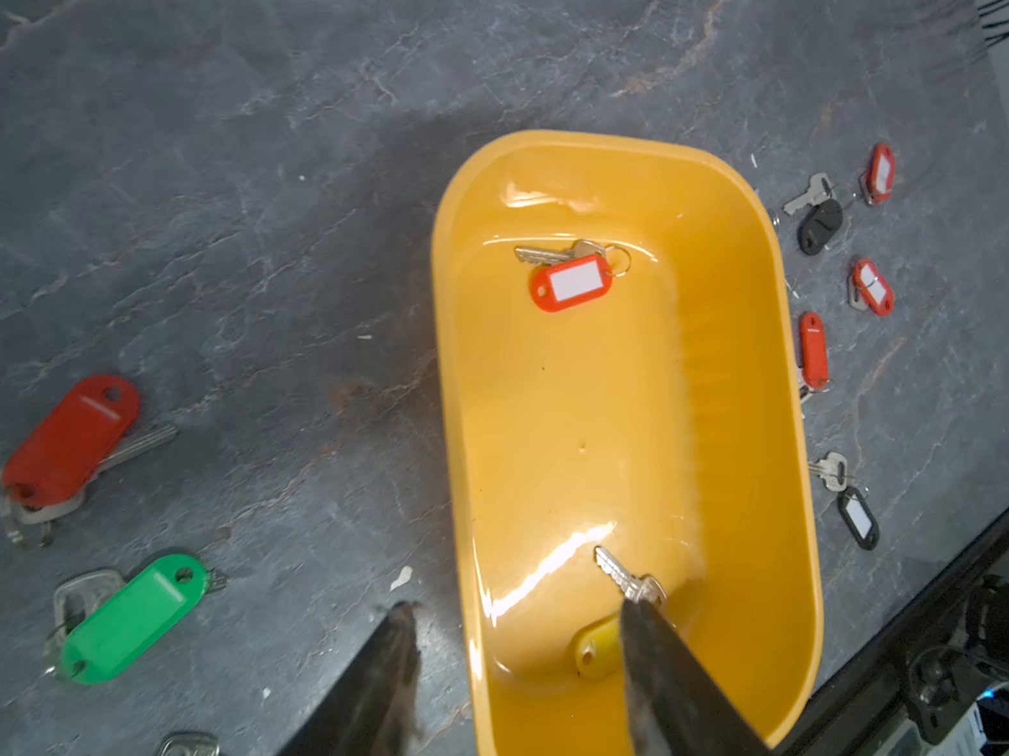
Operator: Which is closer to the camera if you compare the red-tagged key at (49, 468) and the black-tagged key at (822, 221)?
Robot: Of the red-tagged key at (49, 468) and the black-tagged key at (822, 221), the lower depth value goes to the red-tagged key.
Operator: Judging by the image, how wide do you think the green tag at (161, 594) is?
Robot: A gripper closing on the green tag at (161, 594) needs an opening of about 2.2 centimetres.
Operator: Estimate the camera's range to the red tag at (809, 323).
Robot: The picture puts the red tag at (809, 323) at a depth of 29.9 centimetres.
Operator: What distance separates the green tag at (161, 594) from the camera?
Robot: The picture puts the green tag at (161, 594) at a depth of 16.4 centimetres.
